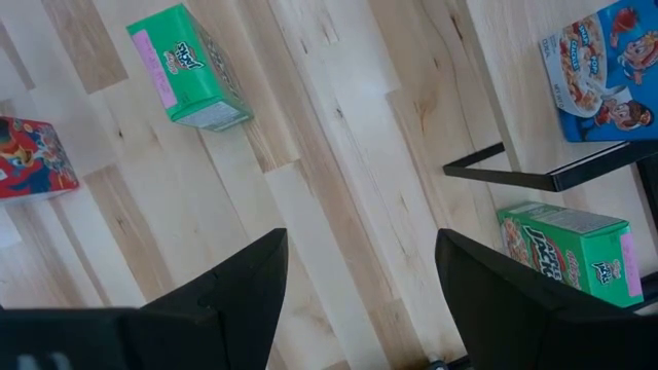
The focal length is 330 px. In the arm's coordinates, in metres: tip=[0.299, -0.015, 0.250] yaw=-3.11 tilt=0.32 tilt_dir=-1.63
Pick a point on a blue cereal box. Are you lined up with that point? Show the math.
Blue cereal box: at (601, 52)
Going straight down, the gripper lands at: (334, 194)
Offset right in the picture ≈ 0.140 m
Offset up in the picture ≈ 0.090 m
Picture right, in the arm's axes = (cos(yaw), sin(yaw)) = (cos(-3.11), sin(-3.11)) = (-1.000, -0.032)
Picture up, in the arm's axes = (-sin(yaw), cos(yaw)) = (0.032, -1.000)
Move = offset right · picture right + offset up · picture up = 0.140 · (-1.000, -0.032) + 0.090 · (0.032, -1.000) = (-0.137, -0.094) m
Target = tip + move = (0.299, -0.015) + (-0.137, -0.094) = (0.162, -0.109) m
Length of the move = √((-0.137)² + (-0.094)²) = 0.166 m
Lined up (within 0.02 m)? 0.166 ≥ 0.02, so no
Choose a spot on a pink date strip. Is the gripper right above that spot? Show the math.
Pink date strip: at (140, 37)
Going straight down, the gripper lands at: (334, 194)
Offset right in the picture ≈ -0.139 m
Offset up in the picture ≈ 0.117 m
Picture right, in the arm's axes = (cos(yaw), sin(yaw)) = (cos(-3.11), sin(-3.11)) = (-1.000, -0.032)
Picture up, in the arm's axes = (-sin(yaw), cos(yaw)) = (0.032, -1.000)
Move = offset right · picture right + offset up · picture up = -0.139 · (-1.000, -0.032) + 0.117 · (0.032, -1.000) = (0.143, -0.113) m
Target = tip + move = (0.299, -0.015) + (0.143, -0.113) = (0.442, -0.128) m
Length of the move = √(0.143² + (-0.113)²) = 0.182 m
Lined up (within 0.02 m)? 0.182 ≥ 0.02, so no
